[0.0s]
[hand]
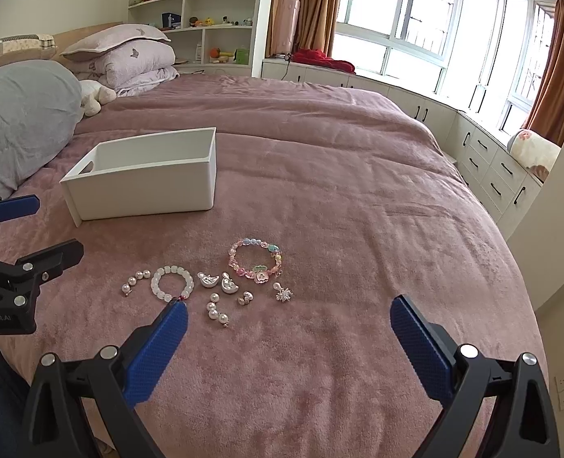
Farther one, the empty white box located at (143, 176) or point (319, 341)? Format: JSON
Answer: {"answer": "empty white box located at (143, 176)"}
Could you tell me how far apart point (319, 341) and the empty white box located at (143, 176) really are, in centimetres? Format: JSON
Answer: {"answer_cm": 34.9}
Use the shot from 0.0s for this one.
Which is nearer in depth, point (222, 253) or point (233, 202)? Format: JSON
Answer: {"answer": "point (222, 253)"}
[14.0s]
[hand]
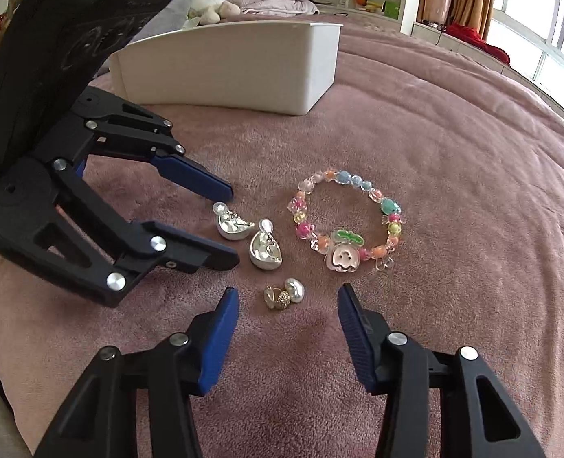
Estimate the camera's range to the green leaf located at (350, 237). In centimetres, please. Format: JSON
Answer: {"answer_cm": 14.6}
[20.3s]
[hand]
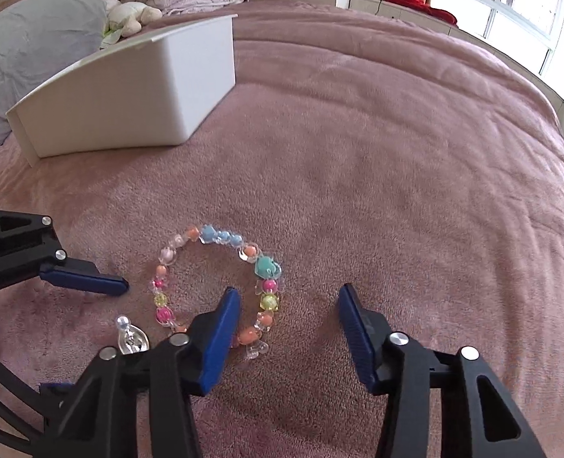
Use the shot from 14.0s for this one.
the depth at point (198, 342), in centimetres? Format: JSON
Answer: {"answer_cm": 7.1}
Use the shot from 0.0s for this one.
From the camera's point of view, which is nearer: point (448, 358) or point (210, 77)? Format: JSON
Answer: {"answer": "point (448, 358)"}
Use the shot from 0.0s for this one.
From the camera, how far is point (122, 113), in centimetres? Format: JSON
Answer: {"answer_cm": 77.5}
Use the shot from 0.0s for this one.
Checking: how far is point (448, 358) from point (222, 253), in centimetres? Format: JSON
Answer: {"answer_cm": 33.3}
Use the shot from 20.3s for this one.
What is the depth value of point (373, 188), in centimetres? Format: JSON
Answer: {"answer_cm": 16.7}
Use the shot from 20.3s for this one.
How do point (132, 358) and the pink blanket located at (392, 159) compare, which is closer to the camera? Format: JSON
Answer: {"answer": "point (132, 358)"}
